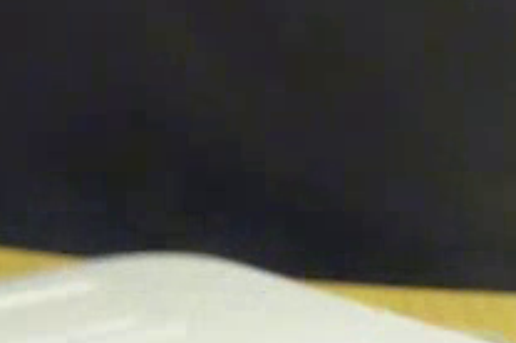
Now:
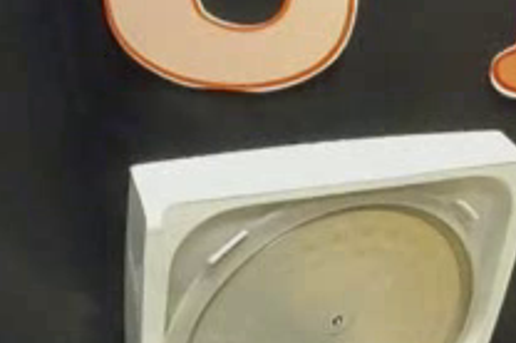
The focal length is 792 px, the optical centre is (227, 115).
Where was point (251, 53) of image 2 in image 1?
out of view
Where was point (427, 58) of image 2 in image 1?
out of view
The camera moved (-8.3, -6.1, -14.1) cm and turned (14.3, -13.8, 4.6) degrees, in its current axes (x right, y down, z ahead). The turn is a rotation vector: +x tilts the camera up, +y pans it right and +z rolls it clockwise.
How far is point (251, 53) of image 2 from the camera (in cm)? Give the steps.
Same point in image 1: out of view, so can't triangulate
Depth by eye ≈ 78.4 cm
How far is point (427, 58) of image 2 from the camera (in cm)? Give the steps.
Same point in image 1: out of view, so can't triangulate
Depth by eye ≈ 73.6 cm
